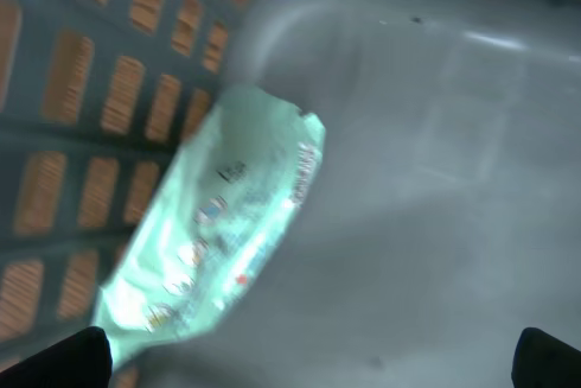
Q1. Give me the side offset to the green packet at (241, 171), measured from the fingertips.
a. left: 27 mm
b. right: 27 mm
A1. a

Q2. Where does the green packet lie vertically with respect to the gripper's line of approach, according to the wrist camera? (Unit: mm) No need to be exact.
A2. Up: 16 mm.

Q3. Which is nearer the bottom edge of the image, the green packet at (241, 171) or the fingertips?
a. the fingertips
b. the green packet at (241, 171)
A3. a

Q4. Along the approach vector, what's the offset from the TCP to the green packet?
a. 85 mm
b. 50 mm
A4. a

